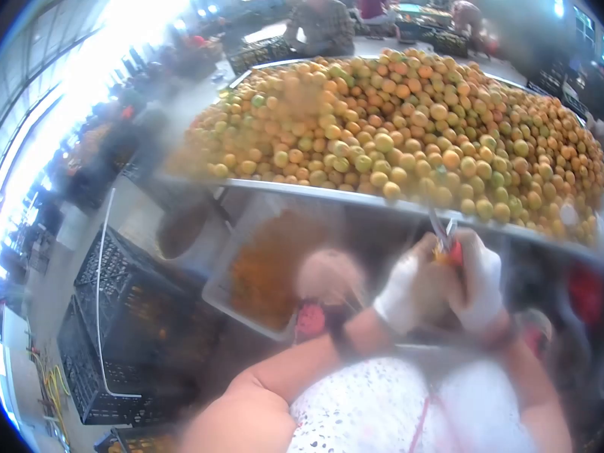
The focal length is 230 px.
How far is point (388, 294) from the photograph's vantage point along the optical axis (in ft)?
0.82

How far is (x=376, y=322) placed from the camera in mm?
250

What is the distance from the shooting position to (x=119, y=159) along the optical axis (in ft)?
7.51

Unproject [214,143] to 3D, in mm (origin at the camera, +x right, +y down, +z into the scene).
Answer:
(-336, -315, 798)

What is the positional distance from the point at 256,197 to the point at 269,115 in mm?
362

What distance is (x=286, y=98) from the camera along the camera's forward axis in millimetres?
759

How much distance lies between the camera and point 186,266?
2.692 ft

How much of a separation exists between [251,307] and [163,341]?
42.8cm

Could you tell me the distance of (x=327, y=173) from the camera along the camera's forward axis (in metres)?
0.63

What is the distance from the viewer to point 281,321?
785 mm

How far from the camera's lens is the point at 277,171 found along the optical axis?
2.304 ft

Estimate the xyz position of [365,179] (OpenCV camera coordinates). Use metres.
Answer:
(0.169, -0.126, 0.592)

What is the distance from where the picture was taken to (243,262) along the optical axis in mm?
856

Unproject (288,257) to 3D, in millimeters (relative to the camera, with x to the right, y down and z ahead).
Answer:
(-50, 115, 876)

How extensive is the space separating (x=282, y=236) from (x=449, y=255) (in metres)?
0.74
